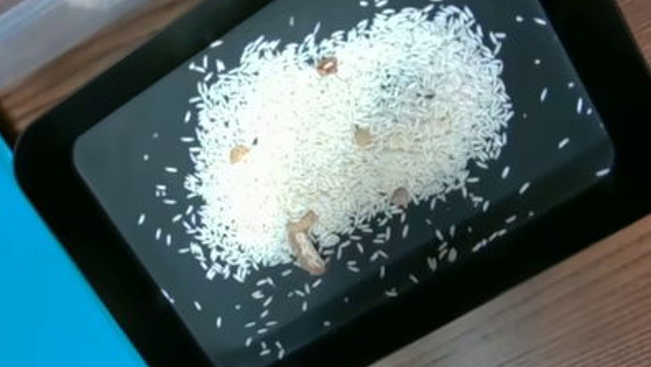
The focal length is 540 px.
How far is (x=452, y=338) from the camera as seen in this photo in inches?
12.05

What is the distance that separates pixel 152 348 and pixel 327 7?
7.86 inches

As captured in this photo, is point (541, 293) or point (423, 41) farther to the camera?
point (541, 293)

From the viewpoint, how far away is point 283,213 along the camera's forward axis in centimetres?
29.0

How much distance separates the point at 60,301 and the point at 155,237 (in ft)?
0.23

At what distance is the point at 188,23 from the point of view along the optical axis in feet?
0.85

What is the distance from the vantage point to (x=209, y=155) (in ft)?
0.94

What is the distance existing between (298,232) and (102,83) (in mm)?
126

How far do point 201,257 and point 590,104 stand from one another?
0.725 feet

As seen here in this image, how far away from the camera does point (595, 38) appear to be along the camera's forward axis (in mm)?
262

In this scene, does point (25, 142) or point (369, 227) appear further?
point (369, 227)

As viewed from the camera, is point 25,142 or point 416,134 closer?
point 25,142

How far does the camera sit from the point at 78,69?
0.28 m

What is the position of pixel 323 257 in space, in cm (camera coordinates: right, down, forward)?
(-0.2, 4.1, 29.5)

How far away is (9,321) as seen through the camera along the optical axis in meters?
0.30

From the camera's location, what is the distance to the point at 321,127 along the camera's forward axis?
28.3 centimetres

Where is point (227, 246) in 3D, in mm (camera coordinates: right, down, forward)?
(-55, 35, 293)

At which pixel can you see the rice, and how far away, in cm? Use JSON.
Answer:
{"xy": [344, 130], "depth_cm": 28.3}
